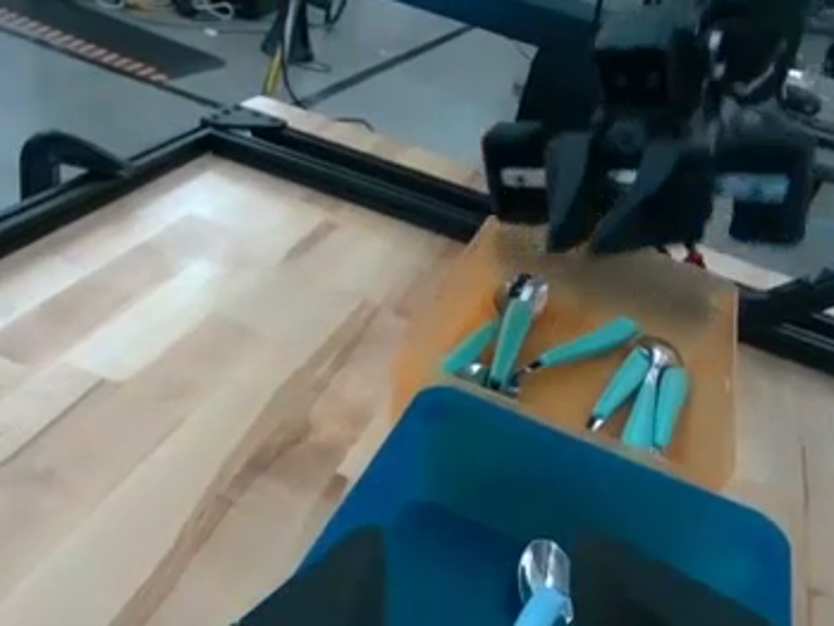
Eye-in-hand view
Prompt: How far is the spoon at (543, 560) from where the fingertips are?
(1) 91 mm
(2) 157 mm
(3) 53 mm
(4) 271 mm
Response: 4

